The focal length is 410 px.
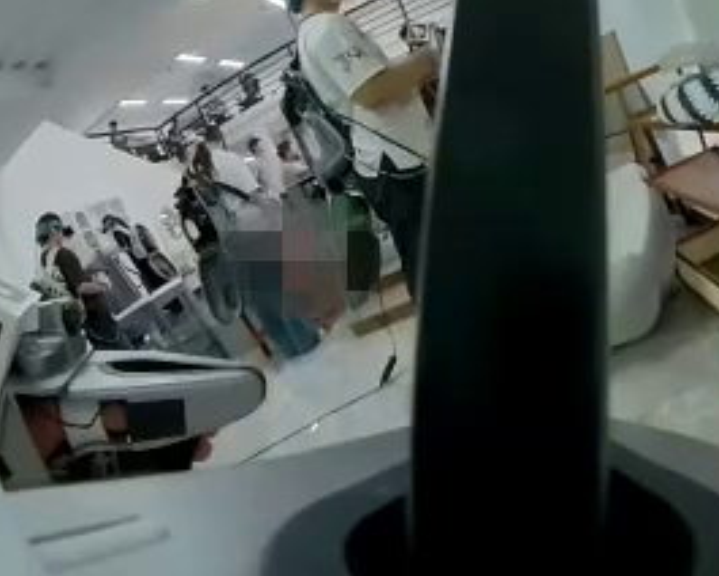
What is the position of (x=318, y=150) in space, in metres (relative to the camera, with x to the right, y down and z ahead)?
(-0.156, -0.461, 1.426)

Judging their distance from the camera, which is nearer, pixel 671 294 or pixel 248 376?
pixel 248 376

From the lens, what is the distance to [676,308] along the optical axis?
3.622ft

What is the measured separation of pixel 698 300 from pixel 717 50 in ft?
2.911

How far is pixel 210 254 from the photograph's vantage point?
267.5 cm

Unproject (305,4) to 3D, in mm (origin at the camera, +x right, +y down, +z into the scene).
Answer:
(-247, -909, 1236)

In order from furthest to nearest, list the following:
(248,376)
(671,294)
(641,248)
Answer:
(671,294) → (641,248) → (248,376)

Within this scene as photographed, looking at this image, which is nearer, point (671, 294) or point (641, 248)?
point (641, 248)

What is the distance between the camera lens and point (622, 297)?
39.98 inches

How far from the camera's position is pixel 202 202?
8.238ft

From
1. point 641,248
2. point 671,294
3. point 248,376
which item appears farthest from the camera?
point 671,294

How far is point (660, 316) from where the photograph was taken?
44.50 inches

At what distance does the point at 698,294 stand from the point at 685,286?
89 mm

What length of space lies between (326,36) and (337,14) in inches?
4.14

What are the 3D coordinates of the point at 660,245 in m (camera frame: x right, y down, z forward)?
(0.862, -0.101, 0.968)

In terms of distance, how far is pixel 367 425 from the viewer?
5.915 ft

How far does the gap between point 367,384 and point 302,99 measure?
4.379ft

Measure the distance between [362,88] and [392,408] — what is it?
1.274m

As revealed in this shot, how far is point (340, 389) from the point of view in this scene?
87.19 inches

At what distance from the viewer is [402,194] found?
128.7cm

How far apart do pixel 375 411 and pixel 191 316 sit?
8.598ft

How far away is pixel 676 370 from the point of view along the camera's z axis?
92.4 centimetres
